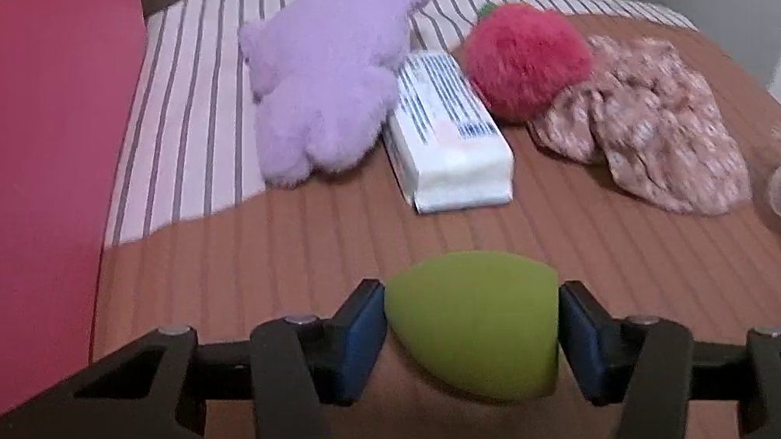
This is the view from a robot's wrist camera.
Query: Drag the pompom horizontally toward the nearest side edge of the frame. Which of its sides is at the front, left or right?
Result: right
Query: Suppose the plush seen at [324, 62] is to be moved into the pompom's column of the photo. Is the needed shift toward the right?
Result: yes
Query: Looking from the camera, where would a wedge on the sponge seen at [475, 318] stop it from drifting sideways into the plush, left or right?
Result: left
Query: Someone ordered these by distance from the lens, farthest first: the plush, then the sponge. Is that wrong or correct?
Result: correct
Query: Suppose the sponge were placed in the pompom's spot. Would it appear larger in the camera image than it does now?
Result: no
